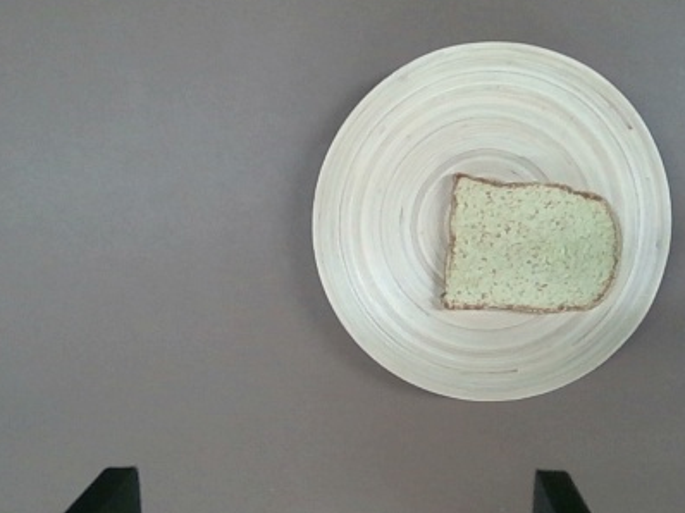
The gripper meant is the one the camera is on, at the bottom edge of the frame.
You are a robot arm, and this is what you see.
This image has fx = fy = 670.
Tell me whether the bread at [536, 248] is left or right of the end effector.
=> Right
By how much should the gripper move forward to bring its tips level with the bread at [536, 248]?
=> 41.0 centimeters
